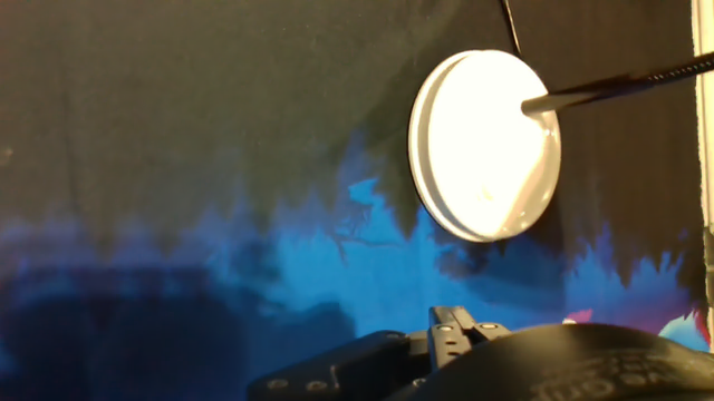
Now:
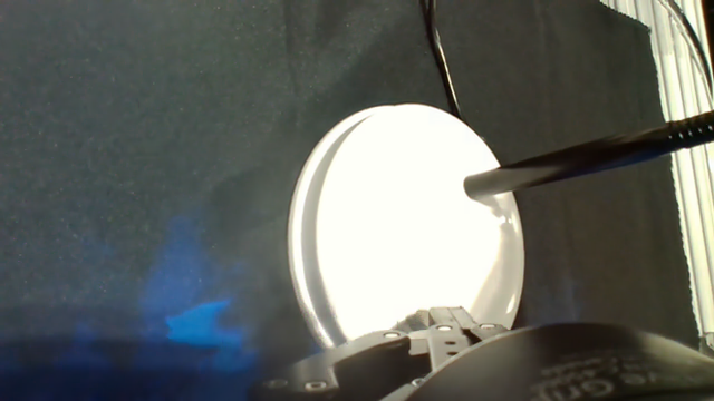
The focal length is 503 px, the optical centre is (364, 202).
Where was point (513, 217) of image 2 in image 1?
[555, 129]
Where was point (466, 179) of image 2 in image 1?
[523, 102]
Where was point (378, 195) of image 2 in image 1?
[466, 114]
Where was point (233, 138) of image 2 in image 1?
[377, 80]
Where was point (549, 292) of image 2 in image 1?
[579, 184]
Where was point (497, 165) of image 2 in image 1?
[545, 92]
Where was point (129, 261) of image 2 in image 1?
[330, 154]
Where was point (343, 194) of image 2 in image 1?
[444, 114]
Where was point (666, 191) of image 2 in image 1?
[688, 106]
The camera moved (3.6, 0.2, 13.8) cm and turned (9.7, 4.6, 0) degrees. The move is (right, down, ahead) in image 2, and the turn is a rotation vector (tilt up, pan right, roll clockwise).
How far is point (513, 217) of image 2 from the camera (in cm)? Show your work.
Match in image 1: (555, 129)
Lens distortion: small
With the camera's turn undone = (555, 129) rotated by (-9.7, -4.6, 0) degrees = (508, 215)
Parallax in x = 508 - 513 = -5 px, too small to triangulate
Depth ~ 28.1 cm
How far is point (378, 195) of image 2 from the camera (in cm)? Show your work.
Match in image 1: (466, 114)
Lens distortion: small
With the camera's turn undone = (466, 114) rotated by (-9.7, -4.6, 0) degrees = (423, 201)
Parallax in x = 423 - 378 = 45 px
Pixels from centre = 423 - 364 = 59 px
Depth = (focal length * move right - pixels from centre * move ahead) / parallax = (503 * 3.6 - 59 * 13.8) / 45 = (1810.8 - 814.2) / 45 = 996.6 / 45 = 22.1 cm
